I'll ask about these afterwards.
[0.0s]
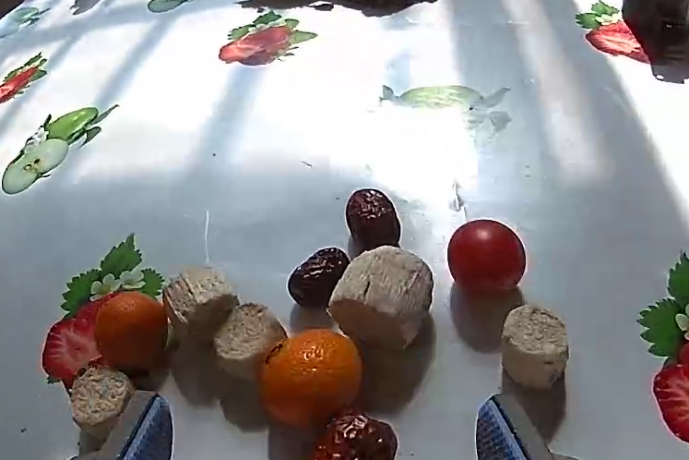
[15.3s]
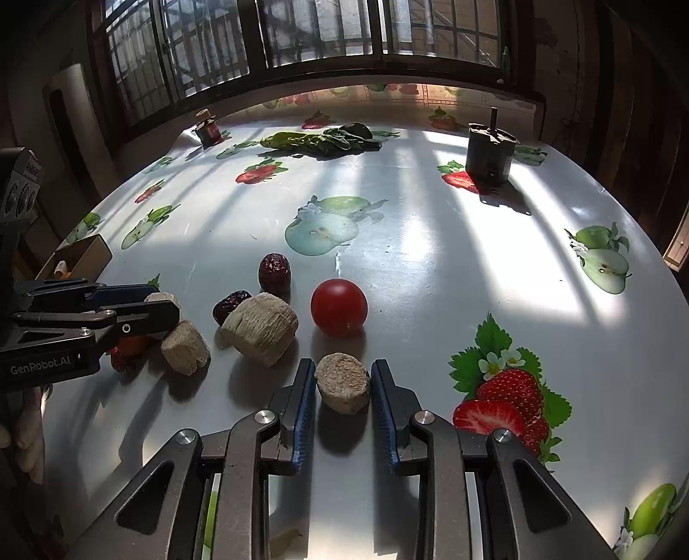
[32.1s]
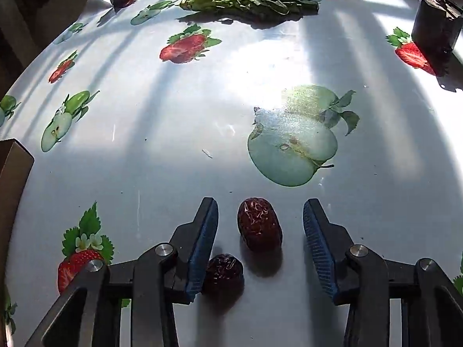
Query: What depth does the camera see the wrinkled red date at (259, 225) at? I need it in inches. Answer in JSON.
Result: {"estimate_in": 4.6}
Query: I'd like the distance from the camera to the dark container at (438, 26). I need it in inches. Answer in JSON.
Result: {"estimate_in": 7.2}
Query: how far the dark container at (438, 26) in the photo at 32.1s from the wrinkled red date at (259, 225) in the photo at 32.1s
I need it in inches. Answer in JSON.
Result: {"estimate_in": 10.2}
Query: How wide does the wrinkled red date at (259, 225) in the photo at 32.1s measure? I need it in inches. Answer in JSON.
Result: {"estimate_in": 0.8}
